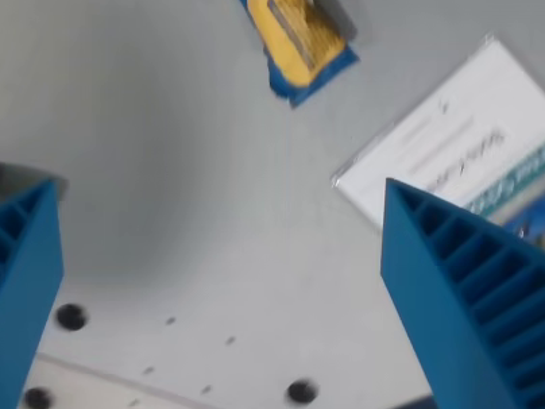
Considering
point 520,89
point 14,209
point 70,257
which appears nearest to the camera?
point 14,209

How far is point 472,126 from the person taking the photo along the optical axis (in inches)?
16.17

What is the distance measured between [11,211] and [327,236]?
31.0 centimetres

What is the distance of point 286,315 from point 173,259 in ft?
0.234

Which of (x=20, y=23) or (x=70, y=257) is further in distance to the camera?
(x=70, y=257)

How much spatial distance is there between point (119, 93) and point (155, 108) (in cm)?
1.9

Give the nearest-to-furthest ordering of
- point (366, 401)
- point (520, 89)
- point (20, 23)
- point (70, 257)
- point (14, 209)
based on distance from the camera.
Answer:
point (14, 209) → point (20, 23) → point (520, 89) → point (70, 257) → point (366, 401)

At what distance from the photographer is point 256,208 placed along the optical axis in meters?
0.426

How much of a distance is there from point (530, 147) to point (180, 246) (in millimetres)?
186

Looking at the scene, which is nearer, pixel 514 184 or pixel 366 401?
pixel 514 184

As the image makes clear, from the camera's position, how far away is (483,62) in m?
0.398

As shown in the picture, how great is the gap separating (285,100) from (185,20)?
62 mm

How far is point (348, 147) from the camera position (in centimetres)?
41.4

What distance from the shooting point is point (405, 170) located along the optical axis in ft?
1.376

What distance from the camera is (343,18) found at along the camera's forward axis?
0.385m

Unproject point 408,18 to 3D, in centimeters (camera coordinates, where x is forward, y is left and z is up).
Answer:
(38.7, -6.4, 8.8)

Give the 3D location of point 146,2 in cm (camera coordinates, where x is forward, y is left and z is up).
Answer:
(37.7, 5.9, 9.5)

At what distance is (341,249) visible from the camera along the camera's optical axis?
439 millimetres

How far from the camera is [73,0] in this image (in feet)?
1.229

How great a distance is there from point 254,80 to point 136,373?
7.34 inches

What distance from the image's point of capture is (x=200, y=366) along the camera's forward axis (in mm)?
468

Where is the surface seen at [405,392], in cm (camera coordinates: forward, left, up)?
(48.1, -7.7, -10.9)

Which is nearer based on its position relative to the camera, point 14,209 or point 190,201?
point 14,209
